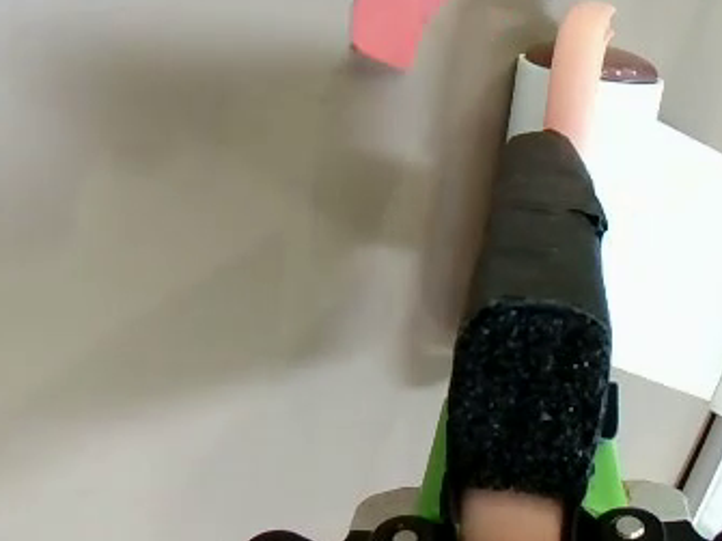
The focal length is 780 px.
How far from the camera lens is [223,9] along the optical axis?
147 mm

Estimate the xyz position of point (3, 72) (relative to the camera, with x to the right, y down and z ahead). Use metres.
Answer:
(-0.061, -0.032, 0.120)

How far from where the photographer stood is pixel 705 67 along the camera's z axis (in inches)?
13.54

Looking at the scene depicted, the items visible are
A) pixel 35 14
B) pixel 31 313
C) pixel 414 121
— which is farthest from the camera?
pixel 414 121

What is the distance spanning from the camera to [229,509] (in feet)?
0.68

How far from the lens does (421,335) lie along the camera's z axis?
245 millimetres

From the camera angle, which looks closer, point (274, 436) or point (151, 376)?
point (151, 376)

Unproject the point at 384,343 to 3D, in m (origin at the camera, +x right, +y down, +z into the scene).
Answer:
(0.007, 0.022, 0.232)

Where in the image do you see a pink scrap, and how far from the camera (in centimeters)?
(395, 22), 18.2 centimeters

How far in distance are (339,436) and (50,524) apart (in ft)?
0.31

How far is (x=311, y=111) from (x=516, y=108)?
8.0 centimetres

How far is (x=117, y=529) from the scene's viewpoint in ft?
0.59

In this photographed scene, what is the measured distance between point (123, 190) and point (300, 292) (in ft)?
0.20

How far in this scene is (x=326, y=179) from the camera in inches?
7.39

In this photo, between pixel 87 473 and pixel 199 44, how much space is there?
0.316ft

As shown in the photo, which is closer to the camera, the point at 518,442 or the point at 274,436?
the point at 518,442

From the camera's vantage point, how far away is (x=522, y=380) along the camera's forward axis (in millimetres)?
97

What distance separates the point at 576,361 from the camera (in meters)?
0.10
